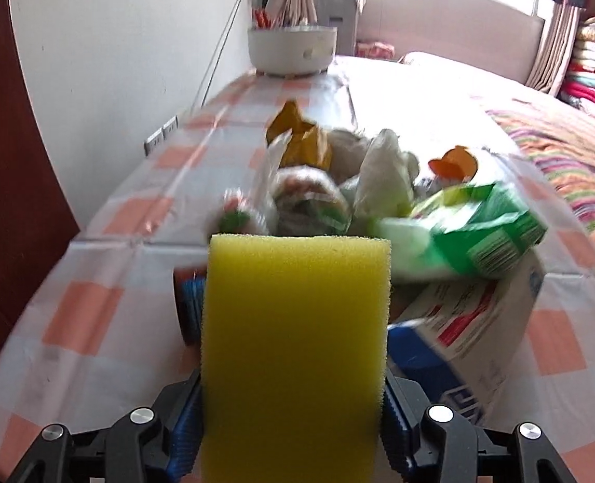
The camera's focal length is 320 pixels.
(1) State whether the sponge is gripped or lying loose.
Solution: Gripped by the jaws
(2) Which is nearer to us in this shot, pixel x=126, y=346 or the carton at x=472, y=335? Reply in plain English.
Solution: It's the carton at x=472, y=335.
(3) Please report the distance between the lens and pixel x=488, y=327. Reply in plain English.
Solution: 124 mm from the camera.
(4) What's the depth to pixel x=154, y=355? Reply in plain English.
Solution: The camera is 158 mm from pixel x=154, y=355.
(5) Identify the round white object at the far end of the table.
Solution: It is a white pot-like container with things standing up in or behind it.
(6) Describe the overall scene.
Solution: A gripper holds an item up close over a long table with a checked cloth. Behind it is a pile of crumpled wrappers, plastic bags and a box, with a white pot farther back. A bed with a striped, colourful cover is on the right.
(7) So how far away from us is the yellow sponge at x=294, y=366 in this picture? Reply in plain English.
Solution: That's 82 mm.
